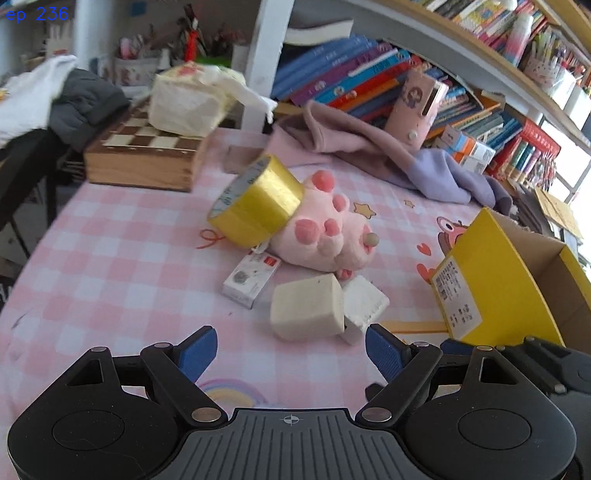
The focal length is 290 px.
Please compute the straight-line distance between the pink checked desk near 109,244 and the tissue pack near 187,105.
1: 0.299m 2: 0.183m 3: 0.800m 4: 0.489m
2
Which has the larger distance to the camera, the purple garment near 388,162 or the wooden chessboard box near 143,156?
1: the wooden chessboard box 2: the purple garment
2
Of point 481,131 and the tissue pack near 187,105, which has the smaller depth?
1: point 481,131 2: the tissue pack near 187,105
2
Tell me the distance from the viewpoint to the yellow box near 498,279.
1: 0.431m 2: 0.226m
2
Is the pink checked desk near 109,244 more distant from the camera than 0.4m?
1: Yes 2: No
2
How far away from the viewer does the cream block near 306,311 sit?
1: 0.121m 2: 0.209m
2
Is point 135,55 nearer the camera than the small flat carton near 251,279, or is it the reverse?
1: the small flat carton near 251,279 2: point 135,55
1
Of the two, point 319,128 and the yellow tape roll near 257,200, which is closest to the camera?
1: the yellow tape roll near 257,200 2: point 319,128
1
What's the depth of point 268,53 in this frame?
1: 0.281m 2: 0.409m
2
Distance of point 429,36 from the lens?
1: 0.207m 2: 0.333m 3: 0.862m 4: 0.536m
4
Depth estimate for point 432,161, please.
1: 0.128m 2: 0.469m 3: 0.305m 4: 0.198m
2
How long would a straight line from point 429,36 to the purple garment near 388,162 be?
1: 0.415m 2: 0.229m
1
